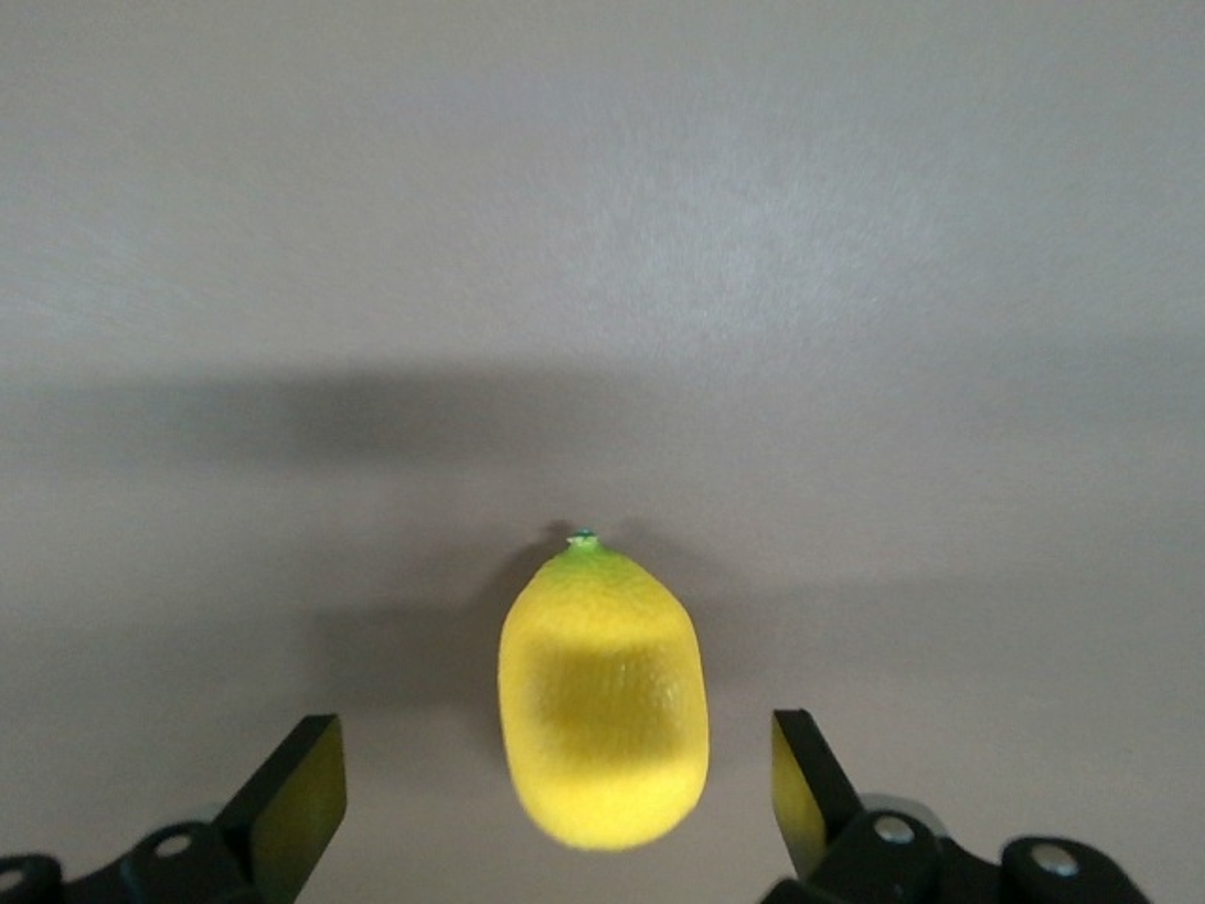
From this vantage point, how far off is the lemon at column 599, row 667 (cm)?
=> 17.3 centimeters.
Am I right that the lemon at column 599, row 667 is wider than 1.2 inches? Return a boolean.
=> True
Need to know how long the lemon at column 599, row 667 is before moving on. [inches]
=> 3.0 inches.
